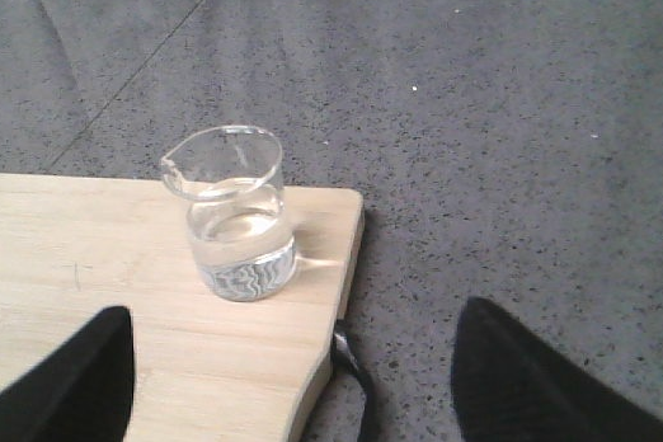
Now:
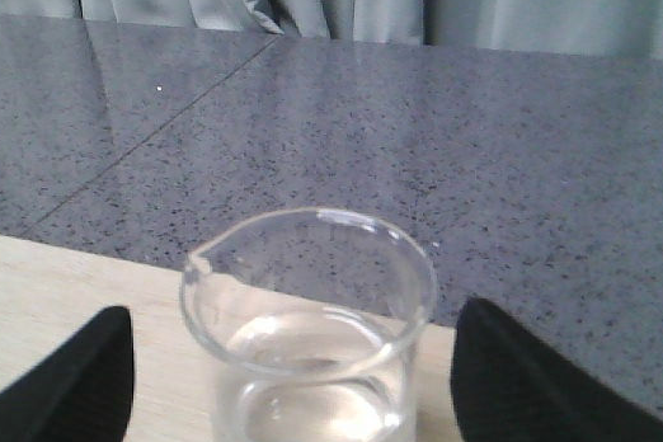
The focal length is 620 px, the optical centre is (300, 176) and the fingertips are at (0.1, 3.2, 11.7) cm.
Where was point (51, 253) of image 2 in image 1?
[71, 180]
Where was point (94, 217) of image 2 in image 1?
[91, 157]
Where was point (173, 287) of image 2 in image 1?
[156, 189]
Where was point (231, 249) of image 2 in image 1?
[183, 158]
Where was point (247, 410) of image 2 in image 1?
[208, 233]
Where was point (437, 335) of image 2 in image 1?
[314, 192]
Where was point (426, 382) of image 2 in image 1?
[305, 216]
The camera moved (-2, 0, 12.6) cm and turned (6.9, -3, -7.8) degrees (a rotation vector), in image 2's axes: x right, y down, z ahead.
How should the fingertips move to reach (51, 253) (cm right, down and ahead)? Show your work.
Same point in image 1: (71, 180)
Lens distortion: small
Without the rotation = (71, 180) rotated by (-6.9, 3, 7.8) degrees = (103, 225)
Parallax in x = 103 - 51 = 52 px
Pixels from centre = 103 - 300 = -197 px
Depth = (focal length * move right - pixels from centre * move ahead) / parallax = (620 * (-2) - (-197) * 12.6) / 52 = (-1240 - (-2482.2)) / 52 = 1242.2 / 52 = 23.9 cm
Right of the camera = (x - centre x) * depth / focal length = (51 - 300) * 23.9 / 620 = -9.6 cm
Down from the camera = (y - centre y) * depth / focal length = (253 - 176) * 23.9 / 620 = 3.0 cm
From the fingertips = (right, down, depth) - fingertips = (-9.6, 3.0, 23.9) - (0.1, 3.2, 11.7) = (-9.7, -0.2, 12.2) cm
Between the fingers? no
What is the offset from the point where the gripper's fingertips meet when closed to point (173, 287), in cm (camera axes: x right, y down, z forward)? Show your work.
Same point in image 1: (156, 189)
Lens distortion: small
Without the rotation = (156, 189) rotated by (-6.9, 3, 7.8) degrees = (183, 246)
Parallax in y = 246 - 287 = -41 px
Pixels from centre = 246 - 176 = 70 px
Depth = (focal length * move down - pixels from centre * move ahead) / parallax = (620 * 0 - 70 * 12.6) / (-41) = (0 - 882) / (-41) = -882 / (-41) = 21.5 cm
Right of the camera = (x - centre x) * depth / focal length = (173 - 300) * 21.5 / 620 = -4.4 cm
Down from the camera = (y - centre y) * depth / focal length = (287 - 176) * 21.5 / 620 = 3.8 cm
From the fingertips = (right, down, depth) - fingertips = (-4.4, 3.8, 21.5) - (0.1, 3.2, 11.7) = (-4.5, 0.6, 9.8) cm
Between the fingers? no
